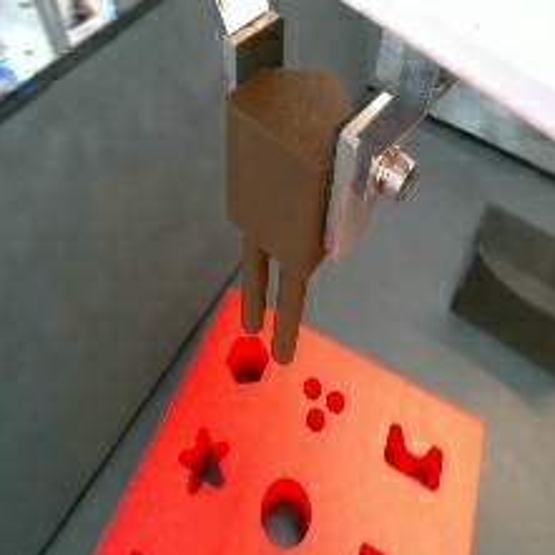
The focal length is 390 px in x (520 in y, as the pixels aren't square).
Operator: What is the distance between the camera and the red board near (337, 480)?
A) 293 mm
B) 599 mm
Robot: A
Operator: Tell me the distance from the viewpoint to the spot at (460, 114).
A) 299 mm
B) 546 mm
Robot: B
Operator: How much distance separates the camera from the spot at (136, 478)?
A) 169 mm
B) 98 mm
C) 291 mm
D) 57 mm
Robot: C
Operator: Can you tell how far the spot at (523, 287) is from the camera?
A) 430 mm
B) 839 mm
C) 1637 mm
D) 220 mm
Robot: A
Operator: How far away from the viewer does the spot at (64, 56) sit?
A) 34 mm
B) 347 mm
C) 74 mm
D) 160 mm
Robot: B
Operator: Tell me if the spot at (478, 172) is nearer to the camera than 200 mm.
A) Yes
B) No
Robot: B
Operator: In this picture, how far from the camera is the spot at (164, 169)?
A) 382 mm
B) 273 mm
Robot: A
